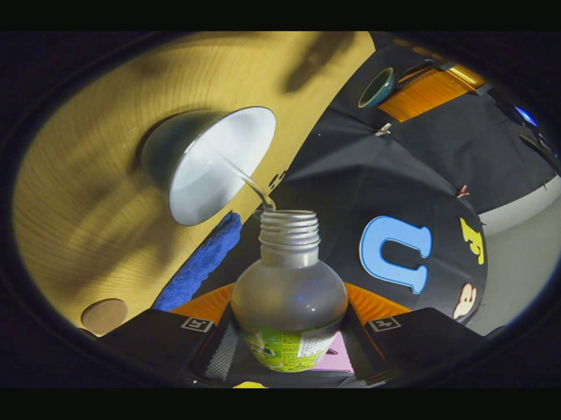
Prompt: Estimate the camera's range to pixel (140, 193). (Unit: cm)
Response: 10.8

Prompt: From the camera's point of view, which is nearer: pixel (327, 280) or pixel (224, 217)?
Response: pixel (327, 280)

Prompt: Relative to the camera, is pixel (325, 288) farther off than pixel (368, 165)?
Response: nope

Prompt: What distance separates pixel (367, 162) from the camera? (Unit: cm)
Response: 67.1

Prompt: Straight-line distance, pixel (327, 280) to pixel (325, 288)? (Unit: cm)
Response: 0.5

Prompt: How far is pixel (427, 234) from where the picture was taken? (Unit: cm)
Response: 54.4

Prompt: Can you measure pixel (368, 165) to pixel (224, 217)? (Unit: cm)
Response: 60.4

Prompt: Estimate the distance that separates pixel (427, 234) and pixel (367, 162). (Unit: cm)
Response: 38.5

